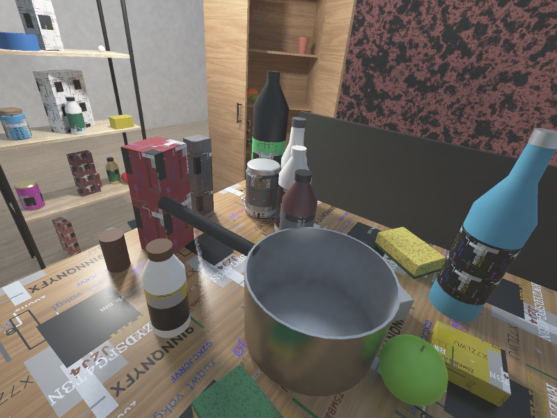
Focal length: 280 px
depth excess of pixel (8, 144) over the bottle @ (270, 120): 33 centimetres.
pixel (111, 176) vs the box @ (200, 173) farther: Pixel (111, 176).
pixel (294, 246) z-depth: 46 centimetres.
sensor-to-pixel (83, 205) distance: 125 centimetres.
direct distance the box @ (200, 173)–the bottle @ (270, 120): 21 centimetres.
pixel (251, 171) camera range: 62 centimetres.
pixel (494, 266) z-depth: 40 centimetres.
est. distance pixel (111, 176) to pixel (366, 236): 132 centimetres.
